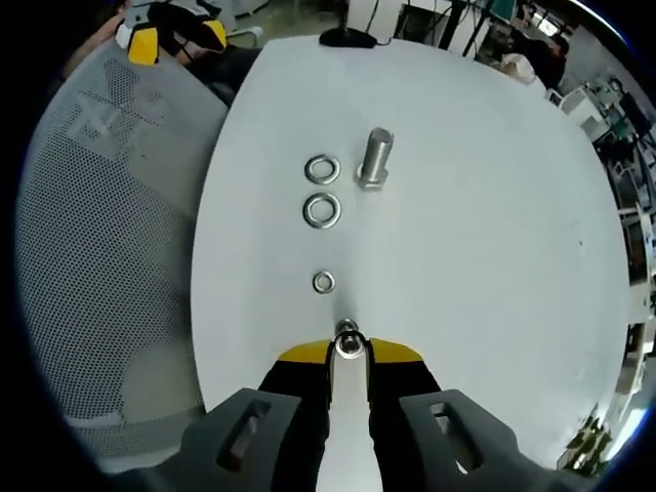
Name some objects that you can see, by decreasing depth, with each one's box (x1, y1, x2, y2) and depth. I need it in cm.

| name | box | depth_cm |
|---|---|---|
| metal ring washer | [304, 155, 340, 186] | 20.9 |
| metal ring washer | [303, 193, 341, 230] | 19.7 |
| large silver bolt | [356, 127, 394, 191] | 18.6 |
| metal ring washer | [313, 271, 336, 294] | 18.6 |
| large silver bolt | [335, 319, 365, 360] | 12.2 |

